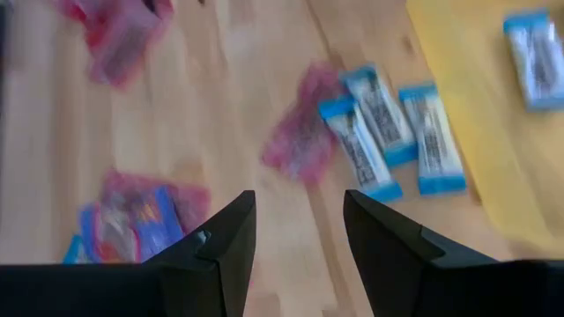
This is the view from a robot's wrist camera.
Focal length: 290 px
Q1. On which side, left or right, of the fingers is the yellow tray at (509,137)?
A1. right

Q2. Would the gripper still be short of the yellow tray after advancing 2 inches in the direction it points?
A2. yes

